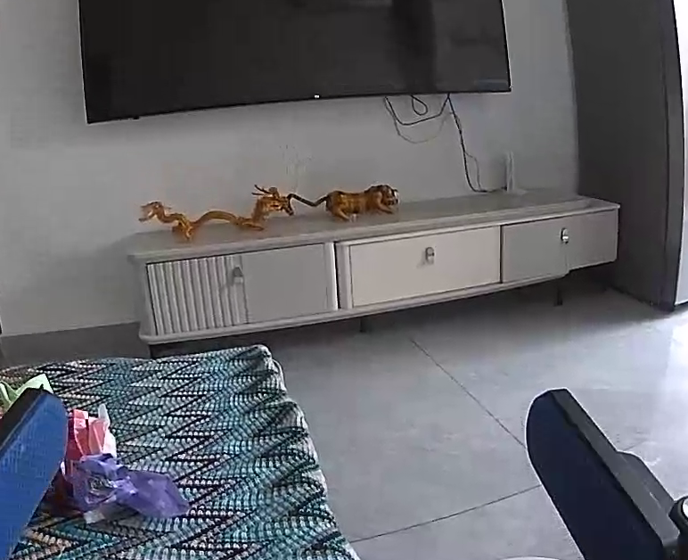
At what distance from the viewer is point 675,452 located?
109.1 centimetres

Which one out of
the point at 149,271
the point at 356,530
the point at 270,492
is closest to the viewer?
the point at 270,492

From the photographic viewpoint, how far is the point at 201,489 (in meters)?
0.429

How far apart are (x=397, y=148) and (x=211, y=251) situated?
816mm

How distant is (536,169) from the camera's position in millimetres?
2203

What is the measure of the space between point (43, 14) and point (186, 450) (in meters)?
1.726

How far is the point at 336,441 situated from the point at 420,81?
1.296m

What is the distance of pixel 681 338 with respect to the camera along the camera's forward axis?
1638 millimetres

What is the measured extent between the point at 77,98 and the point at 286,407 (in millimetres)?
1564

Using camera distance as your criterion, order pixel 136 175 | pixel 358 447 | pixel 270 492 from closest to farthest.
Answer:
pixel 270 492
pixel 358 447
pixel 136 175

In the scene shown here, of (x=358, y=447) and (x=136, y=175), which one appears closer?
(x=358, y=447)

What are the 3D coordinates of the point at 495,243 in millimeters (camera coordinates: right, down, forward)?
(533, -121, 1884)

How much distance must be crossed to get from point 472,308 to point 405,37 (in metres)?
1.047

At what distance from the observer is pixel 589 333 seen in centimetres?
178.4

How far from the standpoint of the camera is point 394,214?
6.141 ft

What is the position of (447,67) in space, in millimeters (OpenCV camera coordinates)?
(398, -781, 1912)

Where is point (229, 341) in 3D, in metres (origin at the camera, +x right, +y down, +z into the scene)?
(-0.382, 0.211, 1.813)

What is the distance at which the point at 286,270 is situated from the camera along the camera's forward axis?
5.568 feet

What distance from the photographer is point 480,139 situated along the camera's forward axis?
2.089 meters

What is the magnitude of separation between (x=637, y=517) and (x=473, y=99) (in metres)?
2.146

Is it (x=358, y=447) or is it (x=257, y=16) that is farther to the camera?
(x=257, y=16)

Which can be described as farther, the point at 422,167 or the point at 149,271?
the point at 422,167

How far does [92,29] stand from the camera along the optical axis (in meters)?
1.522
